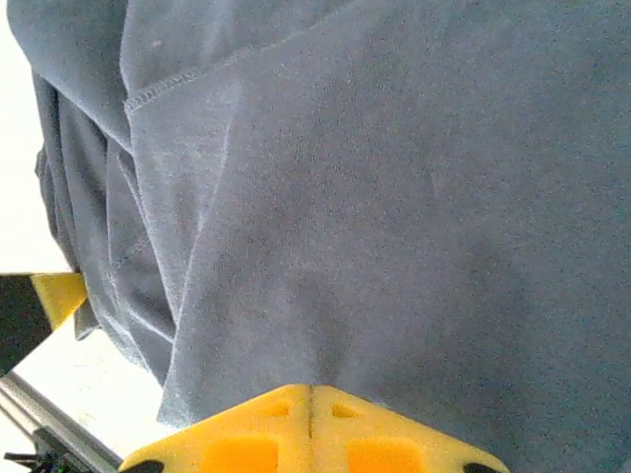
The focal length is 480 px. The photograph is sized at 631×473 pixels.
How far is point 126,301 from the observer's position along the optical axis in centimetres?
23.0

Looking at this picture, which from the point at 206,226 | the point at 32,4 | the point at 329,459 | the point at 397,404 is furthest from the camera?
the point at 32,4

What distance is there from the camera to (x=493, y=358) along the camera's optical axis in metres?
0.108

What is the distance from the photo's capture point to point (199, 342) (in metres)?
0.142

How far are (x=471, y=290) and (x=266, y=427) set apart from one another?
0.195 feet

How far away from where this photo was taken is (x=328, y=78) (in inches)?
4.83

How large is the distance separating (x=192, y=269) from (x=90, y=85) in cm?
10.3

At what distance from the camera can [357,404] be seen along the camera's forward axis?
0.269ft

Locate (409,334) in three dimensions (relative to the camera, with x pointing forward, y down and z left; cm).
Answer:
(11.7, 2.4, -2.3)

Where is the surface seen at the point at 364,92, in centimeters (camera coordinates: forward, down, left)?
(11.9, -3.6, -1.2)

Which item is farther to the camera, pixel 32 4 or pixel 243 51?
pixel 32 4

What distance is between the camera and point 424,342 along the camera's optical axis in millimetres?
115

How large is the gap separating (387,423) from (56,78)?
0.654 ft

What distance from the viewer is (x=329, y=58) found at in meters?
0.123

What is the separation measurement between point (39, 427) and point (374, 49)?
584 mm

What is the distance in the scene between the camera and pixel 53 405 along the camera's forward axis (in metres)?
0.483

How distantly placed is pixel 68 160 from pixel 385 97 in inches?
9.00

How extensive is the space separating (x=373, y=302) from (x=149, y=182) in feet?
0.301

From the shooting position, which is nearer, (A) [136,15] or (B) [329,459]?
(B) [329,459]

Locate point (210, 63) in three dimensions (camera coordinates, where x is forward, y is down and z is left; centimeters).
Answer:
(15.1, -5.5, 3.3)

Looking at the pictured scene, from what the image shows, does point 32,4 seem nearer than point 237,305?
No

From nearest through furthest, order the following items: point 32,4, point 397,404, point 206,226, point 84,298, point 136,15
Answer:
point 397,404
point 206,226
point 136,15
point 32,4
point 84,298

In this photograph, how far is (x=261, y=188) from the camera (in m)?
0.132
